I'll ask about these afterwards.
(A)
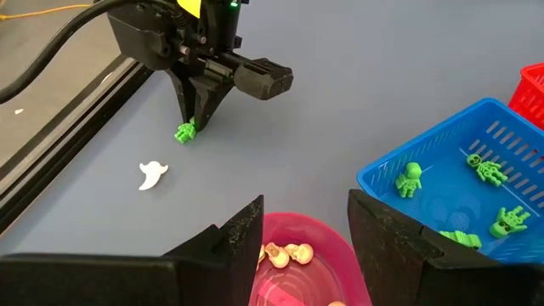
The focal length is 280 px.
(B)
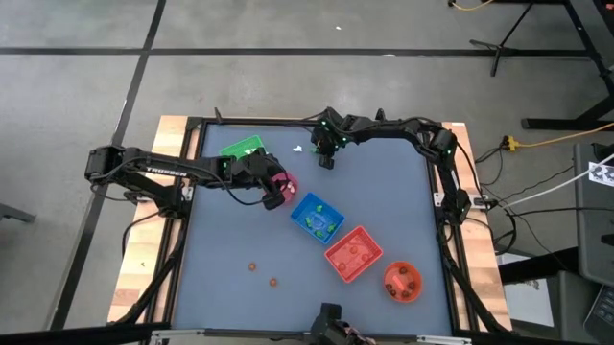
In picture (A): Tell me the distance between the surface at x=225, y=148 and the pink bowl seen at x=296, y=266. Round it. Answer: 14 cm
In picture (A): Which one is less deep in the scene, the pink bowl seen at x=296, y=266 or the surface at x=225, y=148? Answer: The pink bowl seen at x=296, y=266
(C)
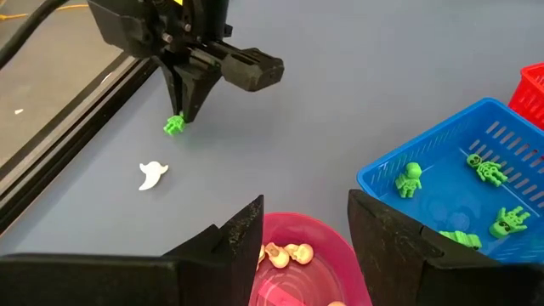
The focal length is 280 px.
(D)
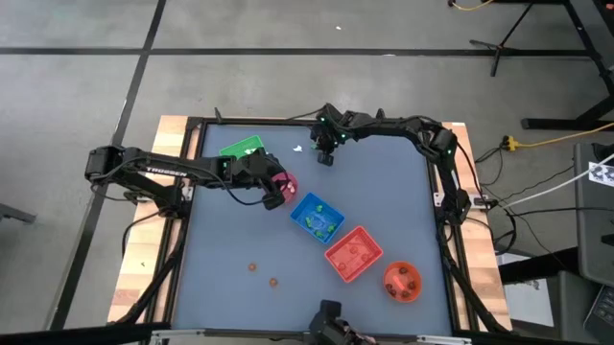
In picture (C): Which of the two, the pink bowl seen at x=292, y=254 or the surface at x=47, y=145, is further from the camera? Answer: The surface at x=47, y=145
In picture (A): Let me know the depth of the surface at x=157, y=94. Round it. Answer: 35 cm
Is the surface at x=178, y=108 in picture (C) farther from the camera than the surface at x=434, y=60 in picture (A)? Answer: No
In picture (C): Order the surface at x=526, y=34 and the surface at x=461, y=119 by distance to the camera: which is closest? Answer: The surface at x=461, y=119
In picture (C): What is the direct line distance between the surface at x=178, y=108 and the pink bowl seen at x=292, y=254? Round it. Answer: 19 cm
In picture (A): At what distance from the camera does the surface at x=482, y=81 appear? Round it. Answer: 33 cm
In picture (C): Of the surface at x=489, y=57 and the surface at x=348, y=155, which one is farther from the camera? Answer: The surface at x=489, y=57
